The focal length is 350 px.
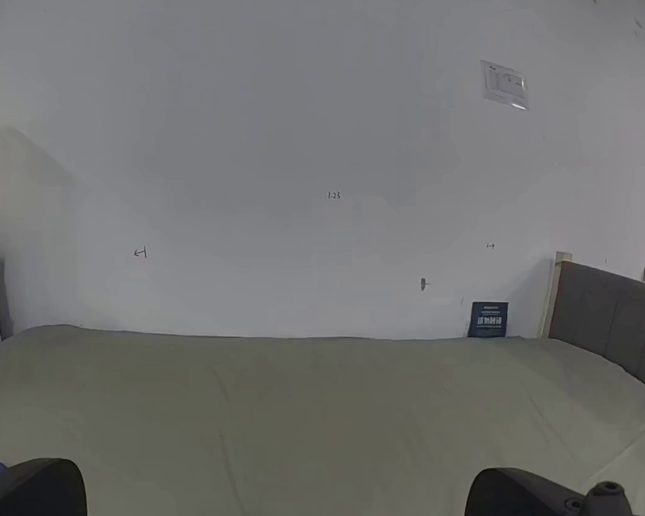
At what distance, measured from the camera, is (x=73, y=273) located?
103.2 cm

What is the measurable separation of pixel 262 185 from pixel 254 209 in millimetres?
81

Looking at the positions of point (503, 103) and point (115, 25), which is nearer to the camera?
point (115, 25)

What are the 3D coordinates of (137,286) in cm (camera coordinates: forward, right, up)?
(107.4, -62.6, -8.5)

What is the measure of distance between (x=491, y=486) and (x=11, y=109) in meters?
1.626

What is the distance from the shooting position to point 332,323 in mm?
1181

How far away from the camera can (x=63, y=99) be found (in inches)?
37.51

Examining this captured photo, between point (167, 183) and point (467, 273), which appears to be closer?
point (167, 183)

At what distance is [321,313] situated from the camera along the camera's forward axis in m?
1.171

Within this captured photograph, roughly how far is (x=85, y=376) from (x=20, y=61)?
4.177 feet

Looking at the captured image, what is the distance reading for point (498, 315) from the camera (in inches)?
50.28

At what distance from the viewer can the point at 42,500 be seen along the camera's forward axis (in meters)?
0.051

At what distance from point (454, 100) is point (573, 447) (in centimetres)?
112.4

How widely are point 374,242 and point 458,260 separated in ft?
1.078

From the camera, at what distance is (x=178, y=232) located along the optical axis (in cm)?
107.7

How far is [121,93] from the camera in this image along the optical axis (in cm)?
98.9

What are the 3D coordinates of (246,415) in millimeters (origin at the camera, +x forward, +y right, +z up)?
(617, -143, -305)

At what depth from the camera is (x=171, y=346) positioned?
3.142 ft

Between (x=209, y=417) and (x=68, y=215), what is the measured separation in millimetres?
921

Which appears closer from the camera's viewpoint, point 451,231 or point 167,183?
point 167,183

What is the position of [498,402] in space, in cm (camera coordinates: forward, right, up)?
(71.5, 42.4, -32.2)
